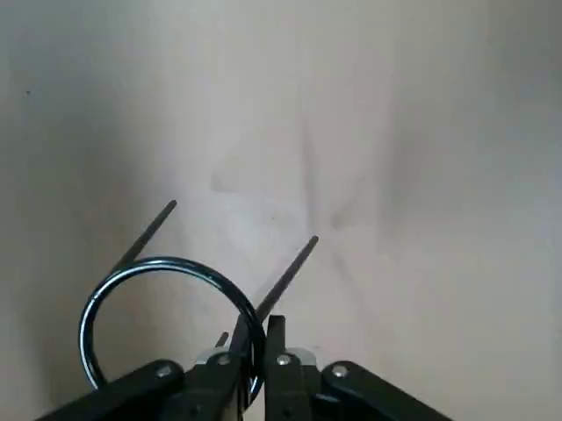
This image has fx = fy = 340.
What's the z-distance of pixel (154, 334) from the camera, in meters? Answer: ~0.329 meters
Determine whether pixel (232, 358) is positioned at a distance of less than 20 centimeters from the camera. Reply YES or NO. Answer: YES
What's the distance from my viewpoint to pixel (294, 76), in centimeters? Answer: ~26.1 centimeters
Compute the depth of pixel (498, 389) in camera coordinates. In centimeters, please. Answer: ~27.4 centimeters
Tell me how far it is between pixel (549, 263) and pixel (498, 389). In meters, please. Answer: ~0.111 meters
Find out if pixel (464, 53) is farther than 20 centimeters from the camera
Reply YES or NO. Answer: YES
